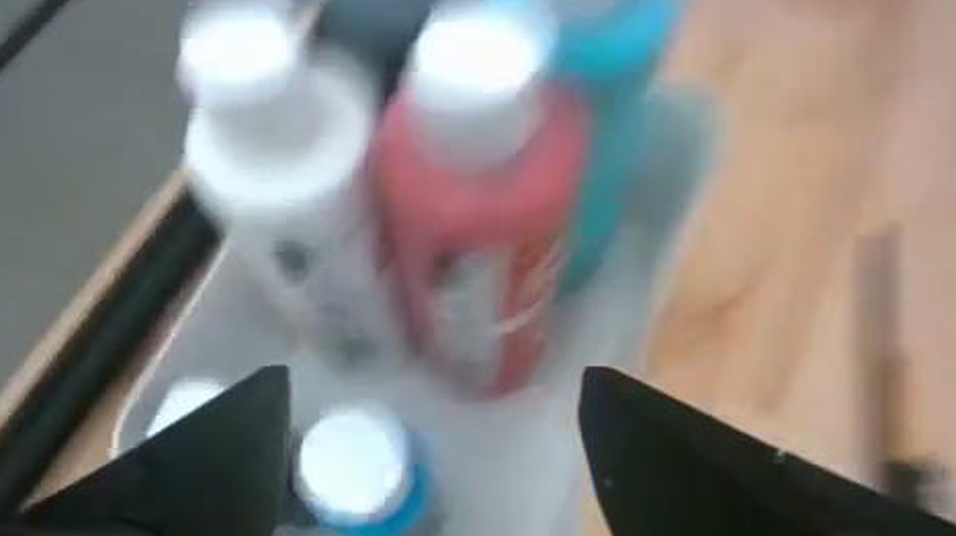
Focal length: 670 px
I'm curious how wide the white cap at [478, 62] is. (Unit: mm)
28 mm
